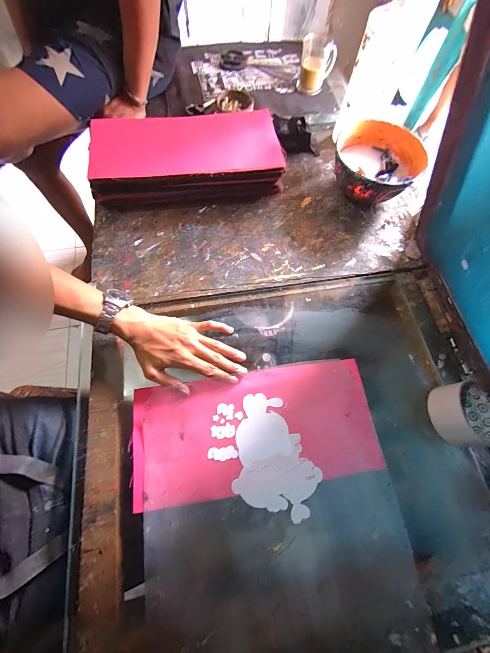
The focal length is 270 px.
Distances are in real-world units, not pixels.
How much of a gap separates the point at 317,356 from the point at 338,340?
0.046 m

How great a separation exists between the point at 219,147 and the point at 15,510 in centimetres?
68.5

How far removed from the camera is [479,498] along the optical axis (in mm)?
361

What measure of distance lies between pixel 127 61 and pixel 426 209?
0.621 metres

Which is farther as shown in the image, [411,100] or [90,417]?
[411,100]

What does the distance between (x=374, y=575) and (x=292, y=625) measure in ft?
0.373

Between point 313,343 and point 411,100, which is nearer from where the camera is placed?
point 313,343

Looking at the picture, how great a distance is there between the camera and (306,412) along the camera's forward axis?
40.0 cm

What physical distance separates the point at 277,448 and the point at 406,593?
221 millimetres

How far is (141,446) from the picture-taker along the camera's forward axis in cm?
37.2

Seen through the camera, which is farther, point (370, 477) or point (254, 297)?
point (254, 297)

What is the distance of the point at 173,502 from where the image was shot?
348 millimetres

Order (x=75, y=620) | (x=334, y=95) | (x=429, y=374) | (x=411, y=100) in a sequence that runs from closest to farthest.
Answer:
1. (x=75, y=620)
2. (x=429, y=374)
3. (x=411, y=100)
4. (x=334, y=95)

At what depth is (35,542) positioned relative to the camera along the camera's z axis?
0.340m

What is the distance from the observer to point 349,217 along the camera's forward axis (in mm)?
536

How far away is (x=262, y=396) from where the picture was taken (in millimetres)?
402

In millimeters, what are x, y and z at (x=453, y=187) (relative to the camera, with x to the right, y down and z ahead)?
(237, -158, 305)

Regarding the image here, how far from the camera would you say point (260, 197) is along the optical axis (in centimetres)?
53.0

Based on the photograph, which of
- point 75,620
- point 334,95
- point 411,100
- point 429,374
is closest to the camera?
point 75,620

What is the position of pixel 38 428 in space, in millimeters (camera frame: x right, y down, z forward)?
(-294, 145, 381)

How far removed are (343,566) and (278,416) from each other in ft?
0.629

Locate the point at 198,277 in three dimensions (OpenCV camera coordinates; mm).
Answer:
(-82, -88, 475)

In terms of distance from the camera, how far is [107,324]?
381 mm
